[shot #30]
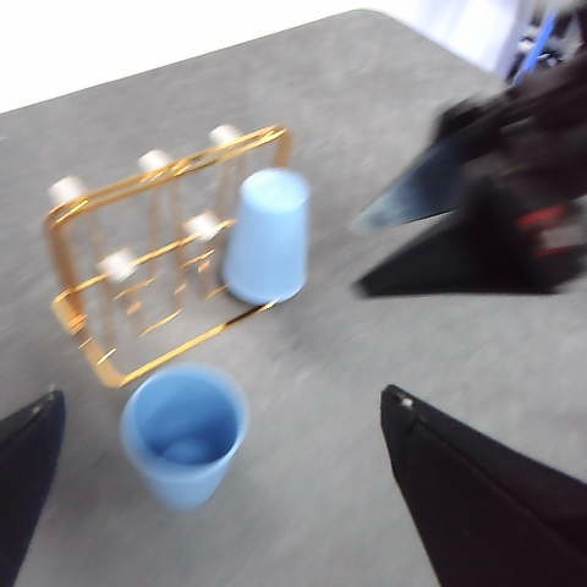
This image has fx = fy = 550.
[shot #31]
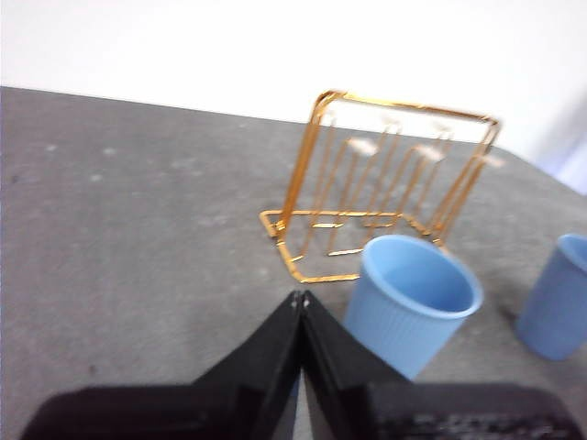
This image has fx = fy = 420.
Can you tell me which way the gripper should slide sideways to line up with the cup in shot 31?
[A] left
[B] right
B
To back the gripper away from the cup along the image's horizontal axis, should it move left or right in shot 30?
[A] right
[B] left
A
